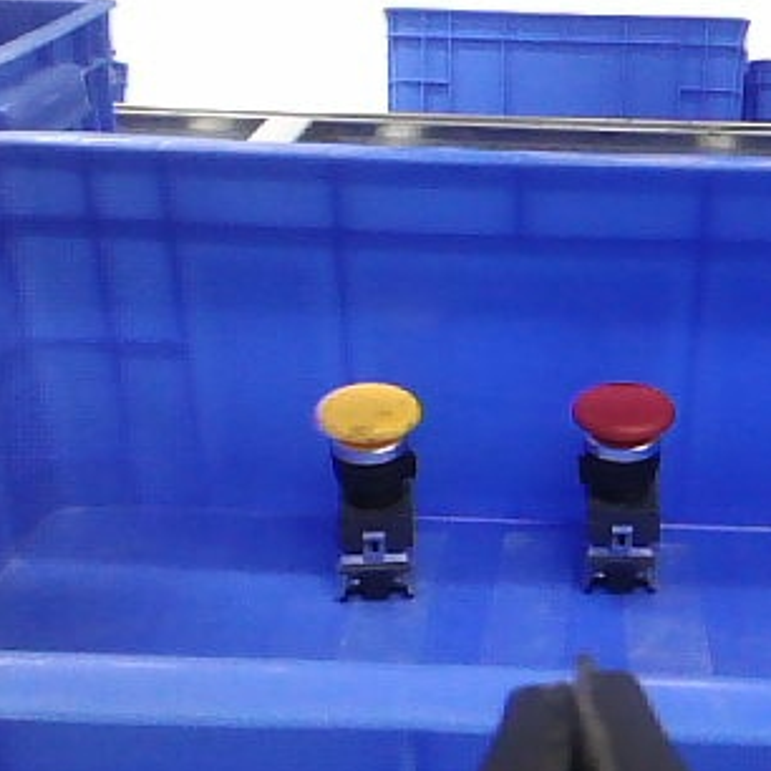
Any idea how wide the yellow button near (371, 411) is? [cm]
3.6 cm or so.

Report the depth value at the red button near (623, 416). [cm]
Maybe 43.2 cm.

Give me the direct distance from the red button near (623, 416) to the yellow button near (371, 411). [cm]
8.8 cm

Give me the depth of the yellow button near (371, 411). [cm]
It's about 42.8 cm away.

